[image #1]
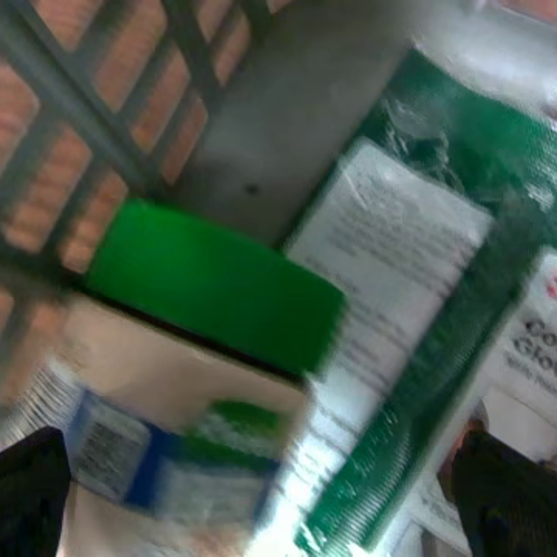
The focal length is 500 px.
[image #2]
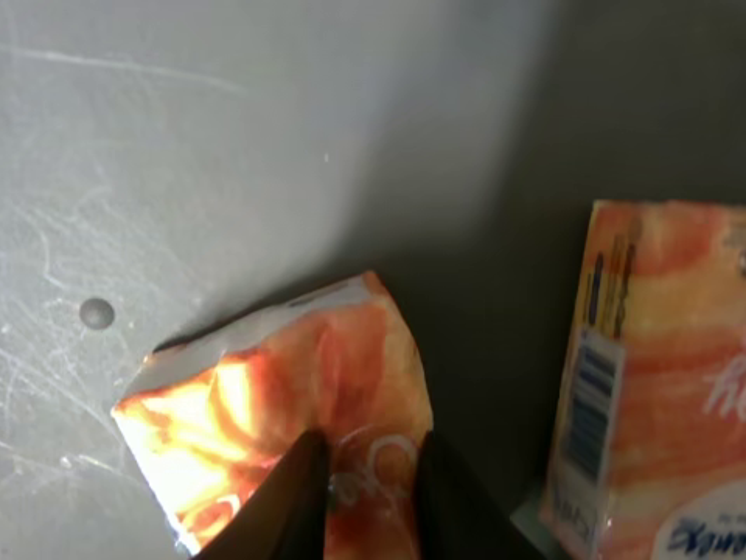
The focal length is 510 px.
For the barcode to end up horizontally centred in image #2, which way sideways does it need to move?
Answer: Left.
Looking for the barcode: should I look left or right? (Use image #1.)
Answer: Left.
